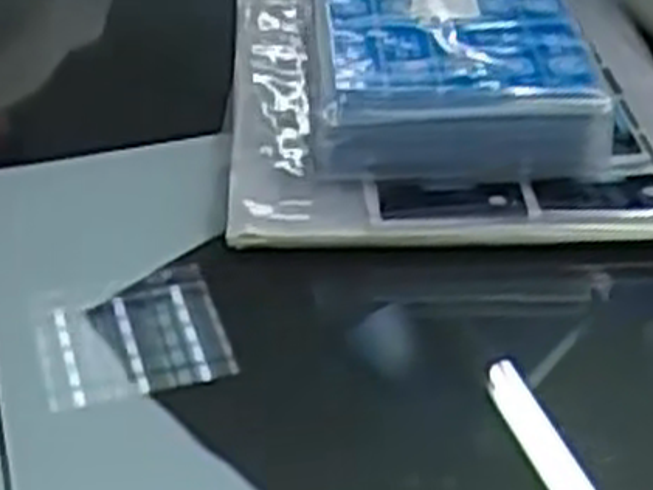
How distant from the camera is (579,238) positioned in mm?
481

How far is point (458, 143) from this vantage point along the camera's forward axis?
0.493 meters

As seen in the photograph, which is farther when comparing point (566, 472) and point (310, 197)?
point (566, 472)

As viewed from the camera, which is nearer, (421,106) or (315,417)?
(421,106)

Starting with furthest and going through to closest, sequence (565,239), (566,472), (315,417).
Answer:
(315,417) → (566,472) → (565,239)

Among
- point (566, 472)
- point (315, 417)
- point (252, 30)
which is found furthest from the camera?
point (315, 417)

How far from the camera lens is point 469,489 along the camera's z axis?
65.77 inches

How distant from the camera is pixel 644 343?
1.595 m

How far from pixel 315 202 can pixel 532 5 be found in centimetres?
14.0

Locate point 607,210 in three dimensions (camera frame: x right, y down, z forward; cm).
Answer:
(11.2, -1.4, 48.3)

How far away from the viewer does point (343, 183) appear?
0.499 meters

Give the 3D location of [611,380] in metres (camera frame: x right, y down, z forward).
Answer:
(0.385, 0.183, 1.635)

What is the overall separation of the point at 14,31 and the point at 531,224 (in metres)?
0.560

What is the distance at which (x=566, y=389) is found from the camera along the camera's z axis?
1.662 meters

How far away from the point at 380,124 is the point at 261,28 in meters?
0.166

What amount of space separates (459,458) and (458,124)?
4.099ft

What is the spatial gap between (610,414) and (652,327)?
0.136 metres

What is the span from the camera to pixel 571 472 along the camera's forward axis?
149.5cm

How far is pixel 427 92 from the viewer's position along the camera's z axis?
0.485 m

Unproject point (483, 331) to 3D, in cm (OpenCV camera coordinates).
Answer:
(20.9, 11.5, 163.0)

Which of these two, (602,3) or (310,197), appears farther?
(602,3)

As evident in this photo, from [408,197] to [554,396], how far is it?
1.234 metres

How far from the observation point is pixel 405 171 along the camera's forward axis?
498mm
